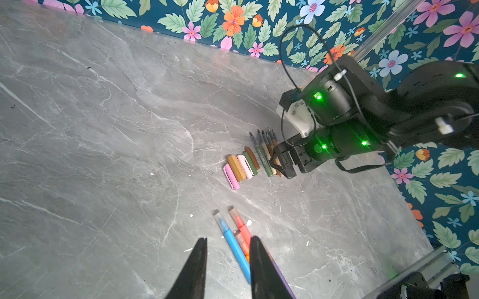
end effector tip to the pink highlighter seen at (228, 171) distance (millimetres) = 276
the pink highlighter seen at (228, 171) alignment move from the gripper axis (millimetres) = right 1, down 116
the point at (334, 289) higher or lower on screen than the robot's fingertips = lower
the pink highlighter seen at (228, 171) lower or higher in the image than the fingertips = higher
